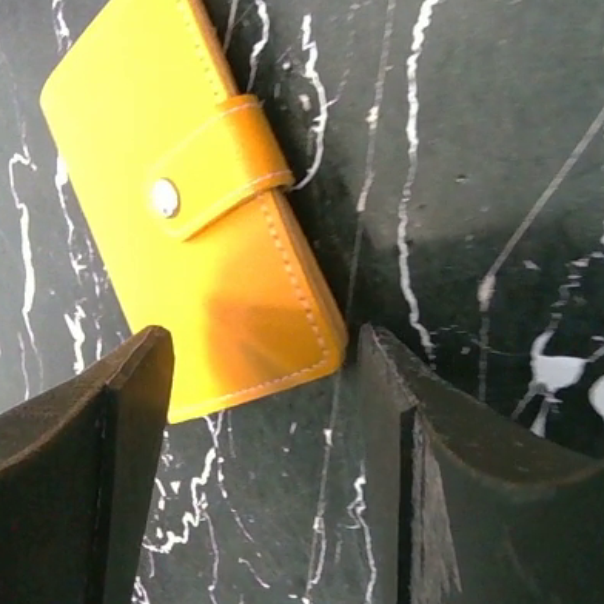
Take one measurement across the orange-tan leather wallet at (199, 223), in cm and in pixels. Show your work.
Physical size ≈ 10.3 cm
Edge pixels: (109, 4), (269, 393)
Size in the image = sqrt((269 - 109)^2 + (393 - 4)^2) = 421 px
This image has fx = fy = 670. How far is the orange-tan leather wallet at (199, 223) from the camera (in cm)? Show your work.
Depth = focal length * physical size / size in the image = 670 * 10.3 / 421 = 16.4 cm
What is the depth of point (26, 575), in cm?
6.7
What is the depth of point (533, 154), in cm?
11.8
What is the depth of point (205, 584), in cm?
23.2
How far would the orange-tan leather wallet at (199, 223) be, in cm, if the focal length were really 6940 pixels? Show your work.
Depth = focal length * physical size / size in the image = 6940 * 10.3 / 421 = 169.8 cm
